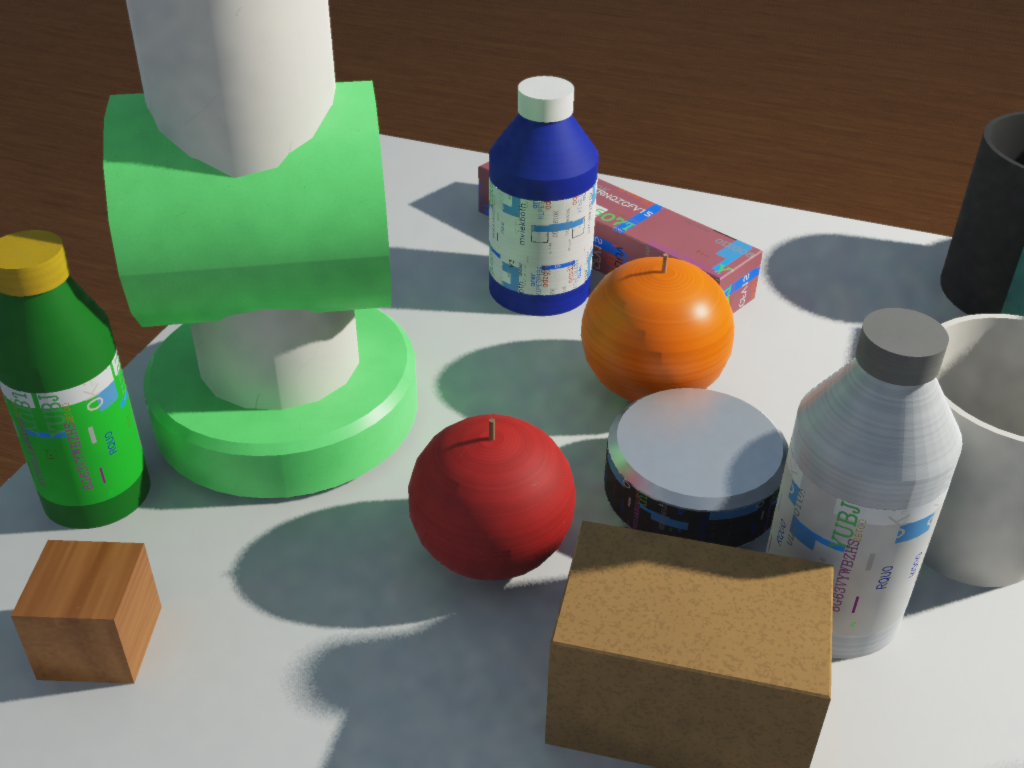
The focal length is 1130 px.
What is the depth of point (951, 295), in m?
0.678
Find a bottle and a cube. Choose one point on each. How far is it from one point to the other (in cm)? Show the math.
Bottle: pixel (870, 475), depth: about 40.8 cm
Cube: pixel (88, 611), depth: about 43.4 cm
Offset in the image plane: about 29.9 cm
Depth offset = 43.4 - 40.8 = 2.6 cm
Straight-line distance = sqrt(offset in the image plane^2 + depth offset^2) = sqrt(29.9^2 + 2.6^2) = 30.0 cm
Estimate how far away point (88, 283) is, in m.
2.003
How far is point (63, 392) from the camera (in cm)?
47.5
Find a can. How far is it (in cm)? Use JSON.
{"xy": [695, 466], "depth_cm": 51.0}
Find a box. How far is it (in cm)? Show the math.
Pixel: (689, 653)
Edge pixels: (553, 632), (830, 681)
Apparent span = sqrt((830 - 553)^2 + (681 - 632)^2) = 281 px
Actual span: about 9.7 cm
Distance = focal length * actual span / apparent span = 1130 * 9.7 / 281 = 39.0 cm
